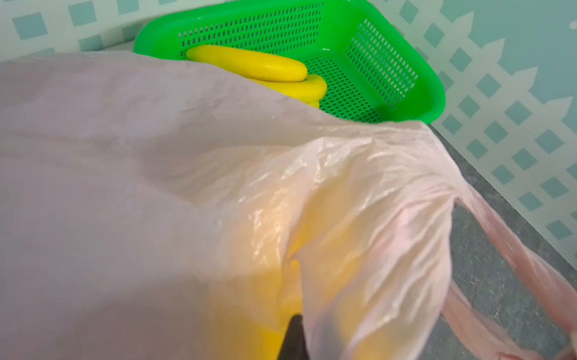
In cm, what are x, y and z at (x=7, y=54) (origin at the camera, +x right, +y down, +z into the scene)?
(-34.8, -14.8, 44.6)

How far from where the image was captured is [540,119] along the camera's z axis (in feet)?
1.669

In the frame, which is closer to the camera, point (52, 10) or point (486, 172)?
point (52, 10)

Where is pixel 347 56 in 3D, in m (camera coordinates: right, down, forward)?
(0.107, -0.209, 0.606)

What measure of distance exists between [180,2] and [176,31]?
0.552ft

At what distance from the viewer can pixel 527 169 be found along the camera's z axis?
562mm

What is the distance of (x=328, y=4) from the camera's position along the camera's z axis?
550 millimetres

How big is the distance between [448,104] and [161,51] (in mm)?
487

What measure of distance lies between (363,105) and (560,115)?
0.951 feet

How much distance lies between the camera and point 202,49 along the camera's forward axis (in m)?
0.435

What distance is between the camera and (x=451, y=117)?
0.622 meters

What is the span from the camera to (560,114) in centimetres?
48.6

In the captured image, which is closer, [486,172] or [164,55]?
[164,55]

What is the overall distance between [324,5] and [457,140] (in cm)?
33.7

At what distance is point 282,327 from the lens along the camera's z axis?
0.129 metres

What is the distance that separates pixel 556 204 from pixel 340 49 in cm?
43.8

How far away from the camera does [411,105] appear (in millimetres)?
526

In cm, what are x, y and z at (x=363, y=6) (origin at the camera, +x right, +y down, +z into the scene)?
(12.5, -26.8, 54.8)

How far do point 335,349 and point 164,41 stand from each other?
1.370 feet

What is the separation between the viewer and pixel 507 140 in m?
0.563
